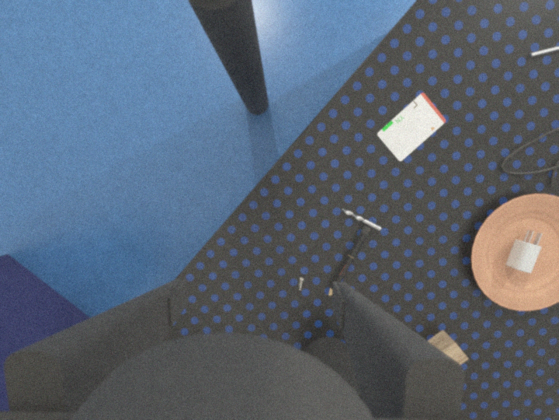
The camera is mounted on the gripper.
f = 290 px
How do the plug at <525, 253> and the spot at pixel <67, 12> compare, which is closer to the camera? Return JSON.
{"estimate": "plug at <525, 253>"}
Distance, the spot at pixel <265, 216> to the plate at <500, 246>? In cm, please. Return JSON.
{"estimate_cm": 35.8}
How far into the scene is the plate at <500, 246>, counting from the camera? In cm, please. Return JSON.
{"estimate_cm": 44.3}
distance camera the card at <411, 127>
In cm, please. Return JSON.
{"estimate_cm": 42.3}
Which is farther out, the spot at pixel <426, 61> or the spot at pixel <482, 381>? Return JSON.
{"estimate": "spot at pixel <482, 381>"}
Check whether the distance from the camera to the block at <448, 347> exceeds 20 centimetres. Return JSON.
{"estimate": true}
